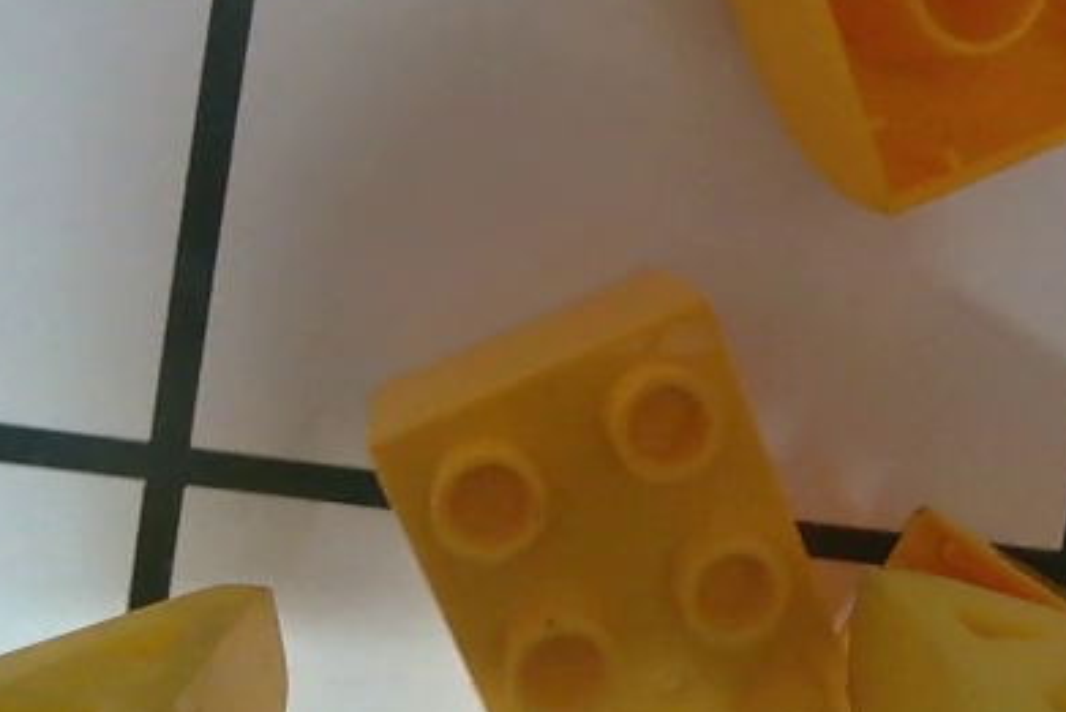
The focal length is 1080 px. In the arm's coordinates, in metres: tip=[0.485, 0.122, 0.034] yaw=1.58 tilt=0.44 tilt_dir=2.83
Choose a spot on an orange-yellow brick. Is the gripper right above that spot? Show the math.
Orange-yellow brick: pixel (609, 596)
Going straight down, the gripper lands at: (562, 634)
Gap right in the picture: about 0.004 m
Gap up in the picture: about 0.003 m
Picture right, in the arm's axes = (cos(yaw), sin(yaw)) = (cos(1.58), sin(1.58)) = (-0.009, 1.000)
Picture up, in the arm's axes = (-sin(yaw), cos(yaw)) = (-1.000, -0.009)
Move = gap right * picture right + gap up * picture up = 0.004 * (-0.009, 1.000) + 0.003 * (-1.000, -0.009) = (-0.003, 0.004) m
Goal = tip + move = (0.485, 0.122) + (-0.003, 0.004) = (0.482, 0.126) m
Distance to move = sqrt((-0.003)^2 + 0.004^2) = 0.005 m
Lined up (within 0.02 m)? 0.005 < 0.02, so yes
